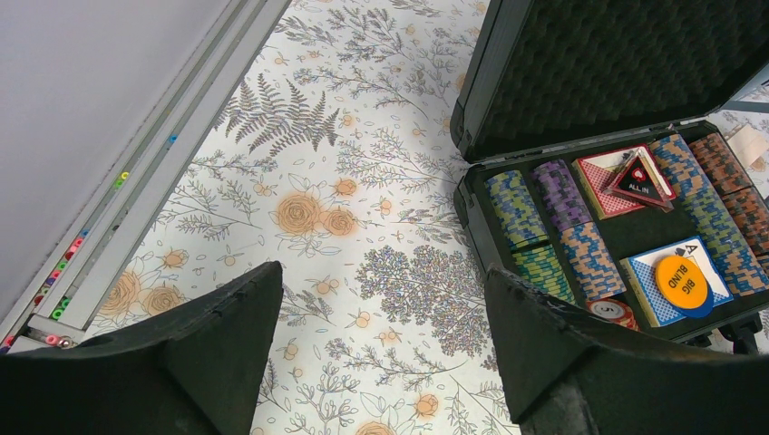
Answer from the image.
Question: left or right to line up w/ the case @ (x=597, y=77)?
Answer: right

Question: Please tell me the depth of the case @ (x=597, y=77) as seen from the camera. [centimetres]
Answer: 35.6

